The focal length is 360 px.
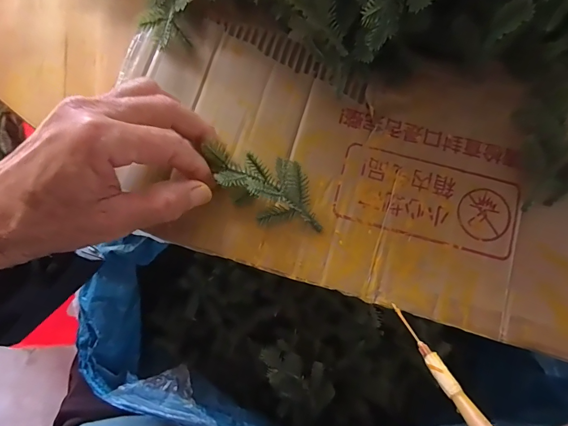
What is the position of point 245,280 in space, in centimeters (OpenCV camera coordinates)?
(-4.2, 7.4, 39.2)

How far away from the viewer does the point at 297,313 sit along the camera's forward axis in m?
0.392

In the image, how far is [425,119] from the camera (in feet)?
0.847

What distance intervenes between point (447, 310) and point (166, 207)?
0.187 m

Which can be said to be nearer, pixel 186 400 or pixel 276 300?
pixel 186 400

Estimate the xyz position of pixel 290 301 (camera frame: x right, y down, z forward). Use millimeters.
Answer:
(7, 97, 395)

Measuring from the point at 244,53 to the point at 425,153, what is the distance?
152 mm

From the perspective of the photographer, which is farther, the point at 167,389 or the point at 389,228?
the point at 167,389

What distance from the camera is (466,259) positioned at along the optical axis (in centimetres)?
24.2

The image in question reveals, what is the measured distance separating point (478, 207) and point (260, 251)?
0.499 feet

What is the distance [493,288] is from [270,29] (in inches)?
9.56

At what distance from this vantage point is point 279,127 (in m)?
0.260

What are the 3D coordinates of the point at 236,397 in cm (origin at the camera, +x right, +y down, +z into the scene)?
(-4.9, 19.4, 37.8)

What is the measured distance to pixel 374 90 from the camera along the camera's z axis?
0.858 ft

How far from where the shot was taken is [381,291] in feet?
0.777

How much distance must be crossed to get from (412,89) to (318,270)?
0.482ft

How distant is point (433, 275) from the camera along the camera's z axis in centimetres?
23.8

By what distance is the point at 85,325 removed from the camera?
329 mm

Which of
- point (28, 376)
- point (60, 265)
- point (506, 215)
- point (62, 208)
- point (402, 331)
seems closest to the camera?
point (62, 208)

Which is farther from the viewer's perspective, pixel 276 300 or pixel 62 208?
pixel 276 300

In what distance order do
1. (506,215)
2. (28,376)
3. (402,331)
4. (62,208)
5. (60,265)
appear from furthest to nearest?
(28,376) → (402,331) → (506,215) → (60,265) → (62,208)

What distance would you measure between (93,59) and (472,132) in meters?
0.288

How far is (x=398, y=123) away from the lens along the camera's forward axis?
0.258 metres
